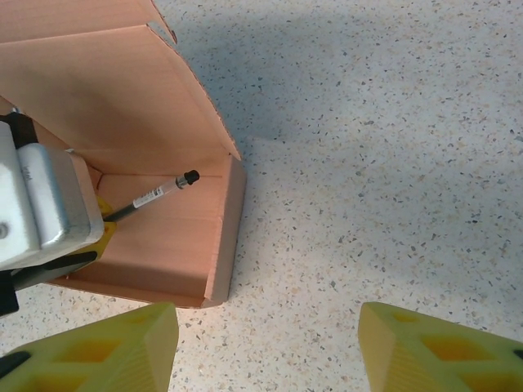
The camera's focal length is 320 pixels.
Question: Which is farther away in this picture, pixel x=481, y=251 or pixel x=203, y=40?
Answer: pixel x=203, y=40

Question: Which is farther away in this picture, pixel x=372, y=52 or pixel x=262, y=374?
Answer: pixel x=372, y=52

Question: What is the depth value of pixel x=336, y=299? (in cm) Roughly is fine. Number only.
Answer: 22

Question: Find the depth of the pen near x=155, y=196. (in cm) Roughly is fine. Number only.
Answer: 22

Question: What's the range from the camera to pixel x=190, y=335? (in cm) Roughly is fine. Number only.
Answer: 23

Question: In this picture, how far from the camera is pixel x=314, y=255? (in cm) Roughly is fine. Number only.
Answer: 23

